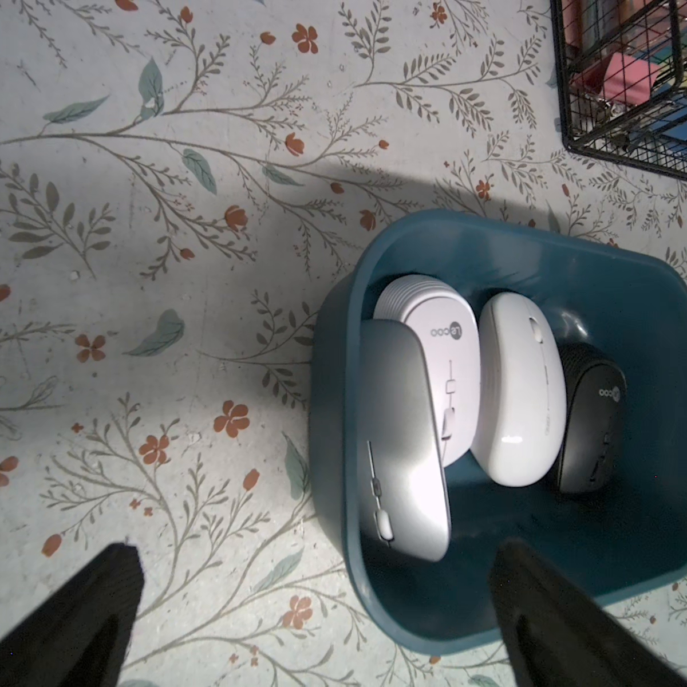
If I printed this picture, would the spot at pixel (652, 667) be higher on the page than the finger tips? No
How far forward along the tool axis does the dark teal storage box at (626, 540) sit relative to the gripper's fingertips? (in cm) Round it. 9 cm
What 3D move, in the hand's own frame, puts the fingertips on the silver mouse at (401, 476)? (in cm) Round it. Right 4 cm; down 4 cm; forward 6 cm
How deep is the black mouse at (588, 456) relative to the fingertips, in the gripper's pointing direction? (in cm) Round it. 12 cm
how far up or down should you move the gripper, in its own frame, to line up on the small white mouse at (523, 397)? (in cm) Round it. Down 3 cm
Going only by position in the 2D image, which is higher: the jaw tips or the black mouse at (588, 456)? The black mouse at (588, 456)
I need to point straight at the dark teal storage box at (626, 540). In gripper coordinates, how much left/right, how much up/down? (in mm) Right 183 mm; down 108 mm
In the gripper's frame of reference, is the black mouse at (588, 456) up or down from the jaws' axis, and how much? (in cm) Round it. Down 8 cm
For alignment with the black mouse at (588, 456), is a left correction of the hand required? No
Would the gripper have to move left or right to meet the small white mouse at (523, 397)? Right
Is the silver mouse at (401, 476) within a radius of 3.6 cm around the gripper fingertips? No
